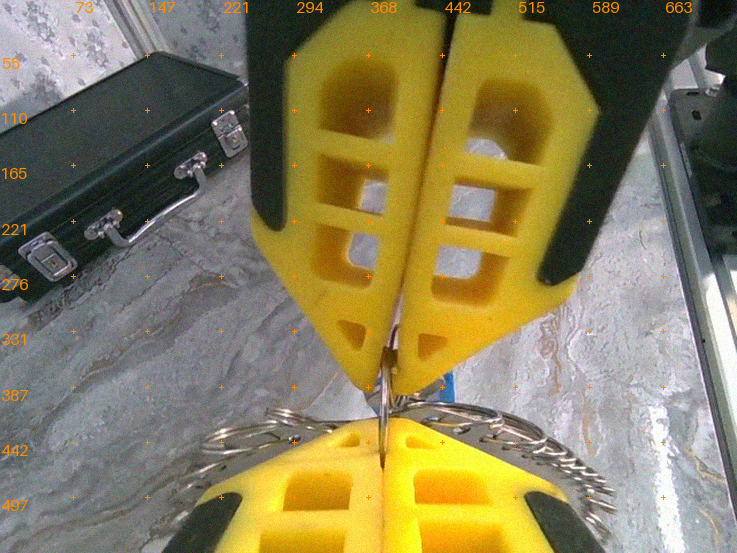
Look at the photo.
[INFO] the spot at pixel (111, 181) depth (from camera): 39 cm
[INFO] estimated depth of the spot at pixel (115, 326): 36 cm
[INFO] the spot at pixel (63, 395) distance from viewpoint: 33 cm
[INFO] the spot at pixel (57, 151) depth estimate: 42 cm
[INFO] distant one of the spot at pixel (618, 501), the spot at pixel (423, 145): the spot at pixel (618, 501)
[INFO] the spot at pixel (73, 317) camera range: 38 cm
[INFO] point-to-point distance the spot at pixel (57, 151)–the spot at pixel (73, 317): 17 cm
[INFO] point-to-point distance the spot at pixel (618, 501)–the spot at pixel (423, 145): 24 cm
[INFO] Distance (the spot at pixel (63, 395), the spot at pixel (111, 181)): 18 cm
